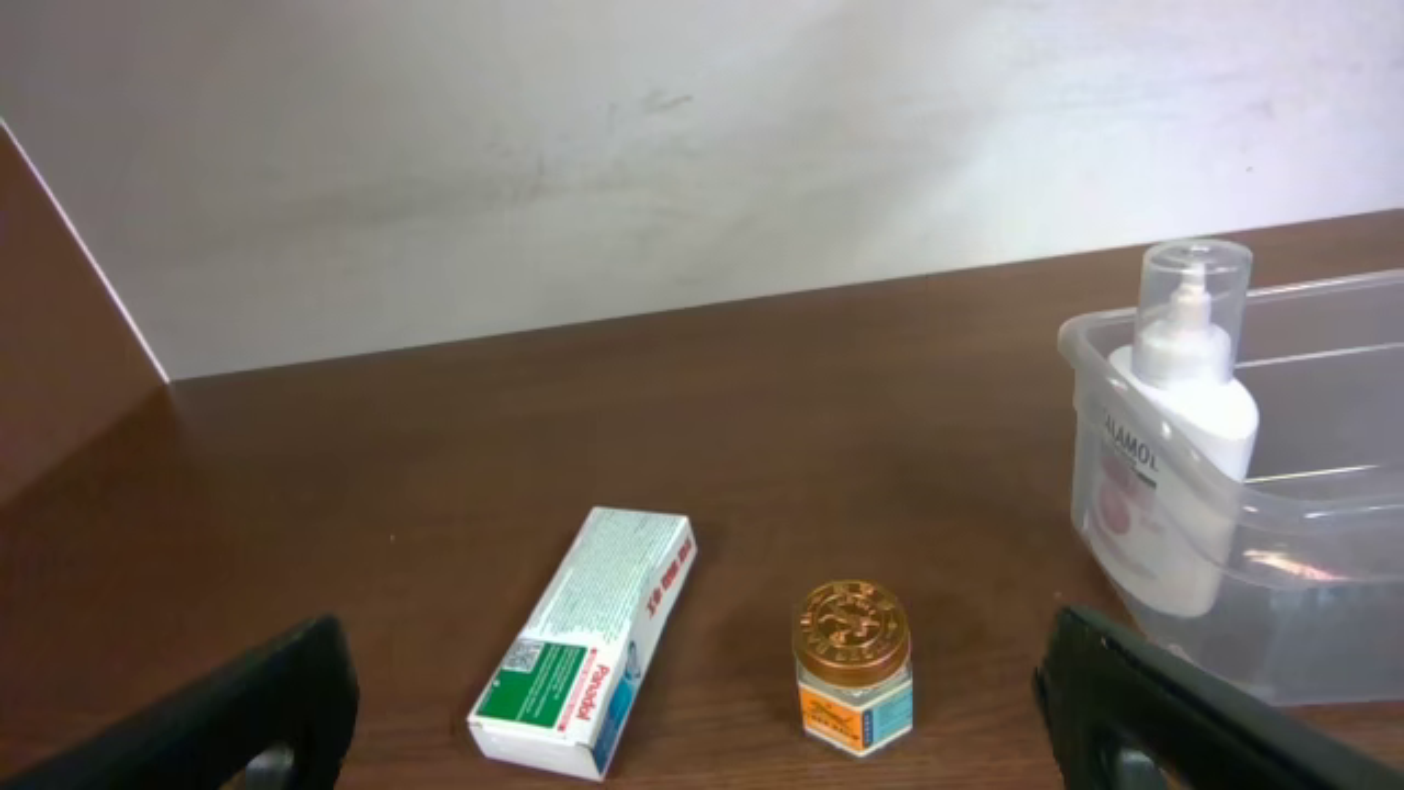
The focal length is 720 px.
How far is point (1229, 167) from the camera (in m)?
0.562
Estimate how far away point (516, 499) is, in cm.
42.0
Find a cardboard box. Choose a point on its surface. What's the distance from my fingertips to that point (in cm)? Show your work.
Where the fingertips would meet: at (698, 649), depth ≈ 9.5 cm
Cardboard box: at (586, 644), depth ≈ 27.4 cm
Ahead = object depth - fingertip depth = 27.4 - 9.5 = 17.9 cm
Right of the fingertips ≈ -4.5 cm
Down from the fingertips ≈ 6.1 cm
Distance = √(ahead² + right² + down²) = √(17.9² + (-4.5)² + 6.1²) = 19.4 cm
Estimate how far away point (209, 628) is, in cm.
36.5
